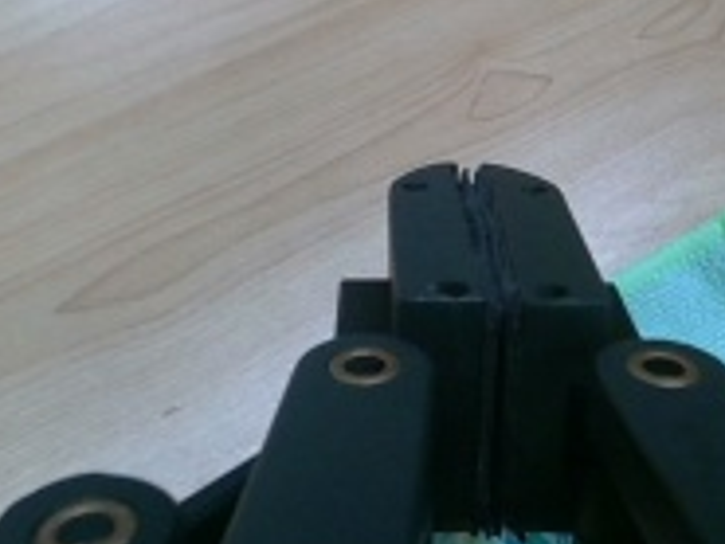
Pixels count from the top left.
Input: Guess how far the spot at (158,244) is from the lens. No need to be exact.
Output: 9 inches
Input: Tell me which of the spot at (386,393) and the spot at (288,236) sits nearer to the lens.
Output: the spot at (386,393)
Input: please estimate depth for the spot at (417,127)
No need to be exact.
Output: 10 inches
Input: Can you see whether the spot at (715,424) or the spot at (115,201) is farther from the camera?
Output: the spot at (115,201)
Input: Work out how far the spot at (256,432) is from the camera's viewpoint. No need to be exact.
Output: 8 inches
